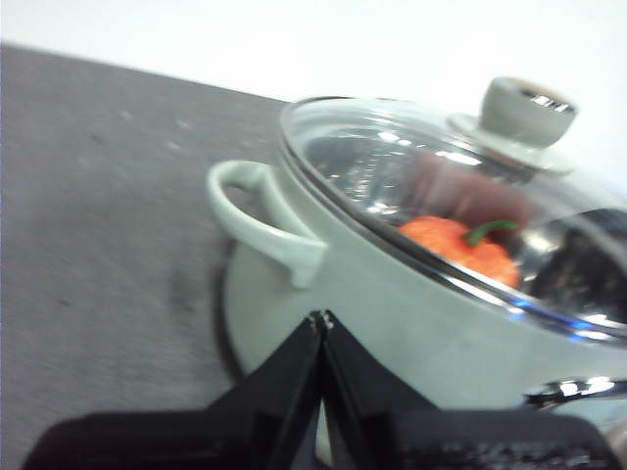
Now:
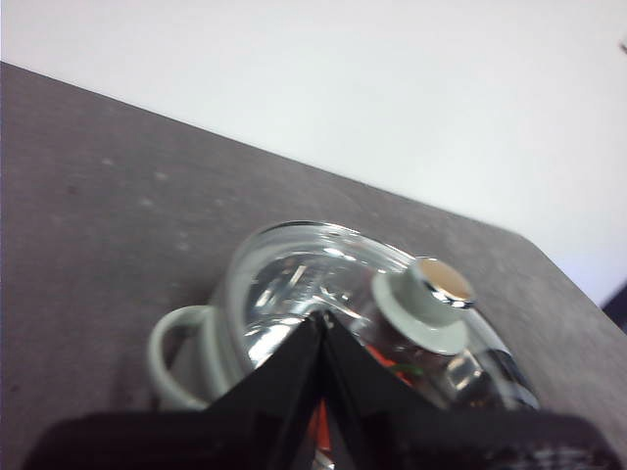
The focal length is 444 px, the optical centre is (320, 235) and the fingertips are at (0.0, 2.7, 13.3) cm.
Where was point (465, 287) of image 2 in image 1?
[565, 97]
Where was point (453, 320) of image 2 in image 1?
[555, 135]
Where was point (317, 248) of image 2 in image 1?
[367, 132]
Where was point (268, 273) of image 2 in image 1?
[319, 156]
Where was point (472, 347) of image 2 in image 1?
[570, 202]
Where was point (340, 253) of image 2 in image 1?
[393, 137]
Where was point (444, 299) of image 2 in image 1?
[545, 103]
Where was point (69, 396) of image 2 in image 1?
[124, 308]
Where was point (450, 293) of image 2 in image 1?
[550, 99]
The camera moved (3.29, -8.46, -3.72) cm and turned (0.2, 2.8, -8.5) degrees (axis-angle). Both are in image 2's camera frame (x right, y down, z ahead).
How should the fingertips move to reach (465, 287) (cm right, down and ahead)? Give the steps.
In image 1: (565, 97)
Lens distortion: small
Corrected for the turn = (565, 97) rotated by (-0.2, -2.8, 8.5) degrees = (554, 137)
Shift in y = 137 − 287 = -150 px
Pixels from centre = 137 − 235 = -98 px
Depth = (focal length × move down − pixels from centre × move ahead) / shift = (444 × (-8.46) − (-98) × (-3.72)) / (-150) = (-3756.24 − 364.56) / (-150) = -4120.8 / (-150) = 27.5 cm
Right of the camera = (x − centre x) × depth / focal length = (465 − 320) × 27.5 / 444 = 9.0 cm
Down from the camera = (y − centre y) × depth / focal length = (287 − 235) × 27.5 / 444 = 3.2 cm
From the fingertips = (right, down, depth) − fingertips = (9.0, 3.2, 27.5) − (0.0, 2.7, 13.3) = (9.0, 0.5, 14.2) cm
Would the fingertips close on that exact spot? no
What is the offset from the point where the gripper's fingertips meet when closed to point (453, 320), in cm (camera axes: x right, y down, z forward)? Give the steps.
In image 1: (555, 135)
Lens distortion: small
Corrected for the turn = (555, 135) rotated by (-0.2, -2.8, 8.5) degrees = (539, 172)
Shift in y = 172 − 320 = -148 px
Pixels from centre = 172 − 235 = -63 px
Depth = (focal length × move down − pixels from centre × move ahead) / shift = (444 × (-8.46) − (-63) × (-3.72)) / (-148) = (-3756.24 − 234.36) / (-148) = -3990.6 / (-148) = 27.0 cm
Right of the camera = (x − centre x) × depth / focal length = (453 − 320) × 27.0 / 444 = 8.1 cm
Down from the camera = (y − centre y) × depth / focal length = (320 − 235) × 27.0 / 444 = 5.2 cm
From the fingertips = (right, down, depth) − fingertips = (8.1, 5.2, 27.0) − (0.0, 2.7, 13.3) = (8.1, 2.5, 13.7) cm
Would the fingertips close on that exact spot? no
